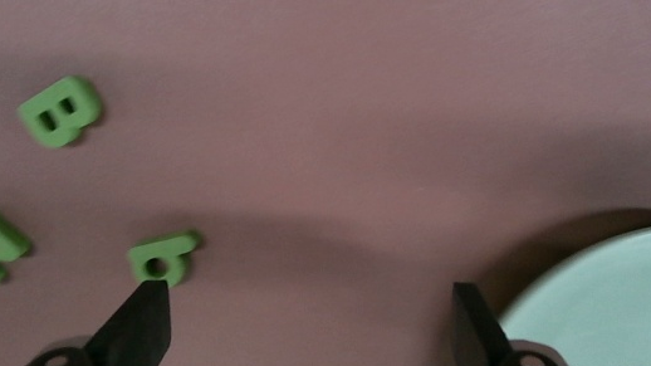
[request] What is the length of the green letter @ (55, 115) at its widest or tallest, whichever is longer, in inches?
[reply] 1.4 in
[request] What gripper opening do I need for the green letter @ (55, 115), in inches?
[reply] 1.0 in
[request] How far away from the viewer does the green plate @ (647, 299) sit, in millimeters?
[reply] 230 mm
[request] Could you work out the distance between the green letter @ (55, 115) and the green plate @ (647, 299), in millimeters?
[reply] 288 mm
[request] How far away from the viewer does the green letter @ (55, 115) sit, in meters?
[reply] 0.217 m
